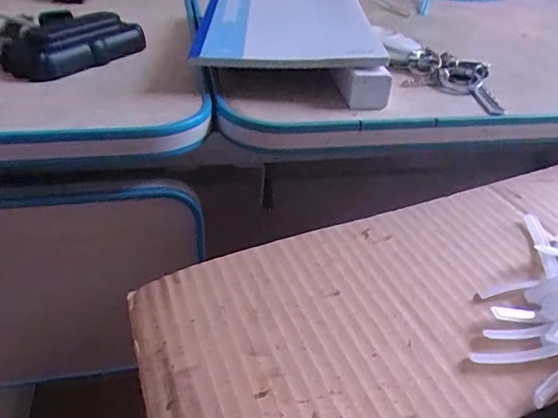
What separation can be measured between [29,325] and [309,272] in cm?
24.5

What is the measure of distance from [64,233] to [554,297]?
30.7 cm

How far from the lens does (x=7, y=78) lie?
1.144ft

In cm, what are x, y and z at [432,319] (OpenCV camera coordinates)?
(8.0, 5.7, 25.2)

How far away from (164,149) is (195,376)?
0.490ft

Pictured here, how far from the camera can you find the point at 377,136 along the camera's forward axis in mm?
336

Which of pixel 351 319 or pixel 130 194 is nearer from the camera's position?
pixel 351 319

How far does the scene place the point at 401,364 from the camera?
23.1 cm

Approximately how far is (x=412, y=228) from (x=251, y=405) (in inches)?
6.19

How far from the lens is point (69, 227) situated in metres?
0.337

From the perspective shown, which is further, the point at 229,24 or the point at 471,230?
the point at 229,24

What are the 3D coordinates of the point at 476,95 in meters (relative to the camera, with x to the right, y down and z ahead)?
(0.155, -0.089, 0.382)

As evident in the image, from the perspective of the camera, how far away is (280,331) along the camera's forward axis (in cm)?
24.6

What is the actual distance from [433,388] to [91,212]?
0.240 m

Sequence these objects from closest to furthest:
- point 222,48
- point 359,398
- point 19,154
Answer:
1. point 359,398
2. point 19,154
3. point 222,48

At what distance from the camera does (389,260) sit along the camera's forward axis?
286 mm

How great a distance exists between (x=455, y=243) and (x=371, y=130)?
0.305ft

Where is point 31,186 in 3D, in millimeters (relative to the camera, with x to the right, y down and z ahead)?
(-158, -14, 311)

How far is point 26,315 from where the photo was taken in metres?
0.380

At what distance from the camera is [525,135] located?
36.3 cm

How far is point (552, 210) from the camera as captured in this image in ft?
1.081

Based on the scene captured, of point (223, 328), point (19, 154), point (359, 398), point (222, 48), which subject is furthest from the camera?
point (222, 48)

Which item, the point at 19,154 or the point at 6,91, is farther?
the point at 6,91
